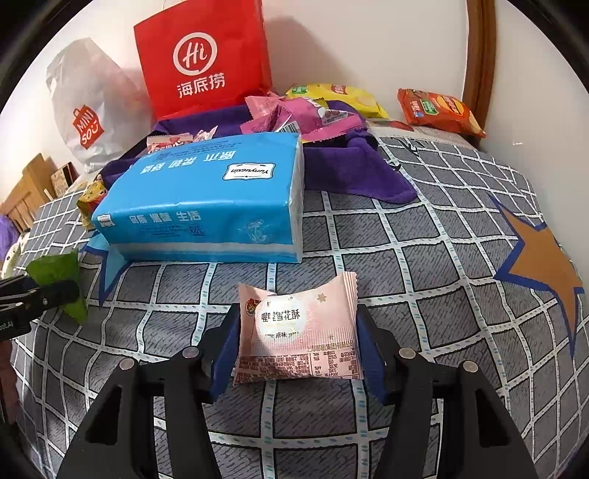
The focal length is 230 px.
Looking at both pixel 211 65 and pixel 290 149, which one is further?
pixel 211 65

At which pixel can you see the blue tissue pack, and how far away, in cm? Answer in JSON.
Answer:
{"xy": [206, 199], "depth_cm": 10.6}

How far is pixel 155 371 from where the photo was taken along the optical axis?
0.200ft

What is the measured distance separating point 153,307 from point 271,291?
83 mm

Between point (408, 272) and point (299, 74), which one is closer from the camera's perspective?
point (408, 272)

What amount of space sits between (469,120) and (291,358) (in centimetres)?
51.9

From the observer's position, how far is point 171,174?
0.400ft

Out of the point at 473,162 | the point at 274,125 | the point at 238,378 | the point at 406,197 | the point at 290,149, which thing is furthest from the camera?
the point at 473,162

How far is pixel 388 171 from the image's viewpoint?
174 millimetres

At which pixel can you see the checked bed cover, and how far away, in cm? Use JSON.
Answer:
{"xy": [405, 258], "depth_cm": 14.0}

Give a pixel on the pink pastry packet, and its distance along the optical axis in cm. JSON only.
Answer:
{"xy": [298, 332], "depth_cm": 10.4}

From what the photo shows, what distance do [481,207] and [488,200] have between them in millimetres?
26

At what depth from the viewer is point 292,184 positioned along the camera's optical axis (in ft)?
0.360

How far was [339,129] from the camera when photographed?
0.620 ft

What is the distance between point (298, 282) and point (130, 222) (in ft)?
0.383

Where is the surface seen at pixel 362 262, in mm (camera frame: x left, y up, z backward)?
(-40, -8, -142)

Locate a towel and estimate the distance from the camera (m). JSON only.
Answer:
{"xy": [353, 170], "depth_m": 0.175}

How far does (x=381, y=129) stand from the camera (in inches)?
11.83

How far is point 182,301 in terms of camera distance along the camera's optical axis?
129mm

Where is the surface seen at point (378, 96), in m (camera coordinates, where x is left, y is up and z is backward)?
(-0.175, 0.340, -0.393)

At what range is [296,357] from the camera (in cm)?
10.0
